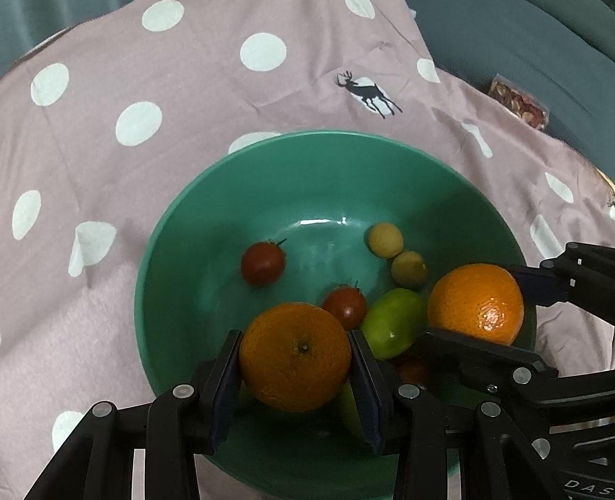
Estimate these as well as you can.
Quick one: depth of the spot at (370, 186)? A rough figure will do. The spot at (370, 186) sits about 21 centimetres away.
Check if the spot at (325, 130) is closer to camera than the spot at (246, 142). Yep
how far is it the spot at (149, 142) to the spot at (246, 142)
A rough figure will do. Approximately 13 centimetres.
